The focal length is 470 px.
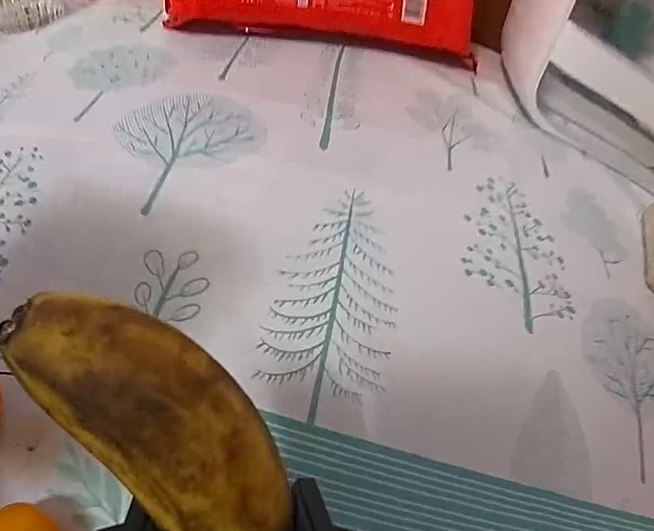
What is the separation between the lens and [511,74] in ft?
1.42

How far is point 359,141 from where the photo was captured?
31.7cm

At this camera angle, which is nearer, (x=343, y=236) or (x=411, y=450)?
(x=411, y=450)

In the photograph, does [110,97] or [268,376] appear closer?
[268,376]

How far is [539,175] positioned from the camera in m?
0.35

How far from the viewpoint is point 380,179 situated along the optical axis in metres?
0.30

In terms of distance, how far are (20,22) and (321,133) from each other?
0.35 m

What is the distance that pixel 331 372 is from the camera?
8.14 inches

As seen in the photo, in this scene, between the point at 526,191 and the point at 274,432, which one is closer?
the point at 274,432

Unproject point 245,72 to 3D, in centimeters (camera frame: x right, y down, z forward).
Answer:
(-5.7, -15.6, 35.0)

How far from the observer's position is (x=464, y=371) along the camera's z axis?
223 millimetres

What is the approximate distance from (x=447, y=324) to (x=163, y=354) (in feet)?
0.60

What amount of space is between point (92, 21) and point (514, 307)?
45.1cm

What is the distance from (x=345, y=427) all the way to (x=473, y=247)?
0.471 feet

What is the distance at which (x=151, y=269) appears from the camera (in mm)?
219

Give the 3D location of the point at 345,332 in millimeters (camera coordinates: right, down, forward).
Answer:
(9, 31, 221)

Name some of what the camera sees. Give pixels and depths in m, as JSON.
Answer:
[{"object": "brown-spotted yellow banana", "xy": [180, 454], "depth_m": 0.077}]

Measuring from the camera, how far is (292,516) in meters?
0.09
